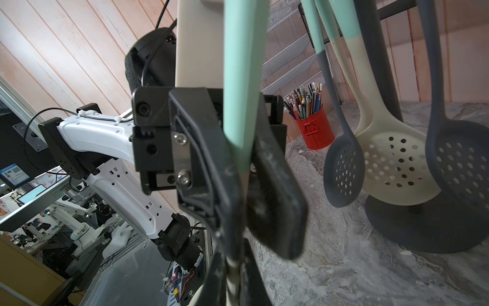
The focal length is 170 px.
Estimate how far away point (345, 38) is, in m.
0.191
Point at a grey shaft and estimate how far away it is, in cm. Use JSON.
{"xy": [367, 14], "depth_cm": 17.6}
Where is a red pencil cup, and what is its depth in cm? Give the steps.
Position in the image: (314, 128)
Opposite edges: (309, 116), (324, 147)
Span in pixels = √((324 - 309)² + (147 - 116)²) = 34 px
True span ≈ 11.1 cm
Depth = focal length × true span / span in pixels = 170 × 11.1 / 34 = 55.5 cm
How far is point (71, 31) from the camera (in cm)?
54.7
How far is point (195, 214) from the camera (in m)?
0.088
